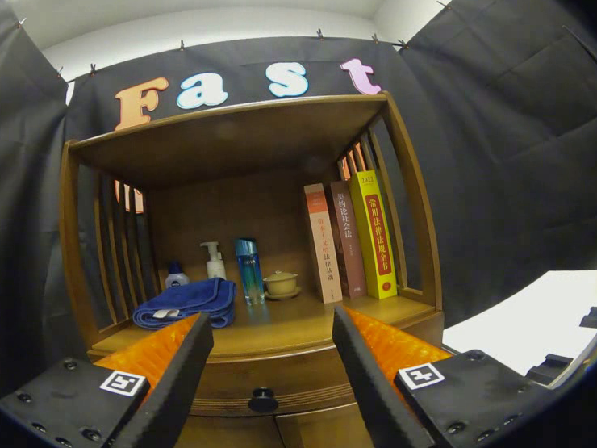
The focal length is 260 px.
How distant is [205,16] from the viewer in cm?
122.6

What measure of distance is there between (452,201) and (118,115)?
173.4 cm

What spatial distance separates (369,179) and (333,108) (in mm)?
176

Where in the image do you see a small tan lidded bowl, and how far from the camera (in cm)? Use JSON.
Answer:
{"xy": [281, 284], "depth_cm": 60.7}

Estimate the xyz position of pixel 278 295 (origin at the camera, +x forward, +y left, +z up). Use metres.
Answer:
(0.611, 0.044, -0.195)

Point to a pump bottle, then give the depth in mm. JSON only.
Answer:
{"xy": [214, 261], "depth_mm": 635}

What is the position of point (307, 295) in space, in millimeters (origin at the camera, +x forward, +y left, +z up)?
(630, -26, -202)

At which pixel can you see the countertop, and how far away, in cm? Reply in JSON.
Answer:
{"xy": [298, 325], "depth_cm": 42.0}

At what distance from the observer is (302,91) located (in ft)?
3.667

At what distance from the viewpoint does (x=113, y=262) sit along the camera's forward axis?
17.44 inches

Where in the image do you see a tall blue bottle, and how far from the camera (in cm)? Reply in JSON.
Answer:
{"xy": [248, 270], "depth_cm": 62.7}

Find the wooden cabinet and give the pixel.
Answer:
(411, 232)

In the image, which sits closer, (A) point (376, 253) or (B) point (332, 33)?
(A) point (376, 253)

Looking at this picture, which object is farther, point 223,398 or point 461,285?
point 461,285

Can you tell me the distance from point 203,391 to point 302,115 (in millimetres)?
538

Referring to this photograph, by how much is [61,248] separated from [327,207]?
1.725ft

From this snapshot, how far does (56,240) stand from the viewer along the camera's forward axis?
740 millimetres

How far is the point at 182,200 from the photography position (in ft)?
2.235

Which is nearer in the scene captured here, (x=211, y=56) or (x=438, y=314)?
(x=438, y=314)

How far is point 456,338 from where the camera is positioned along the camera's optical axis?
1.643ft

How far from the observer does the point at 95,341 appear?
30.1 cm

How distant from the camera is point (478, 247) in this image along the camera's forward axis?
3.458ft

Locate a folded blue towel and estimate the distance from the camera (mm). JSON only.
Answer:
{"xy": [186, 303], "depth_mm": 442}
